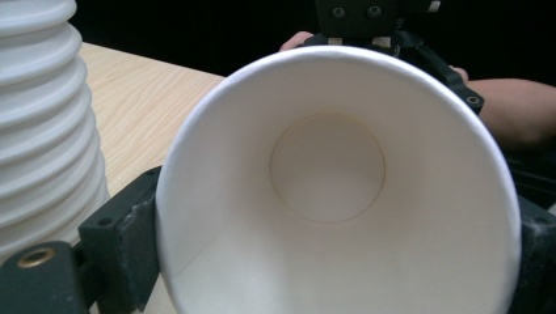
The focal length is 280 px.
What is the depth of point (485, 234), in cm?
6.4
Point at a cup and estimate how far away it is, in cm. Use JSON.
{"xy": [328, 162], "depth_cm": 11.5}
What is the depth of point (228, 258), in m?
0.086
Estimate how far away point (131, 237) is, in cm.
6.2
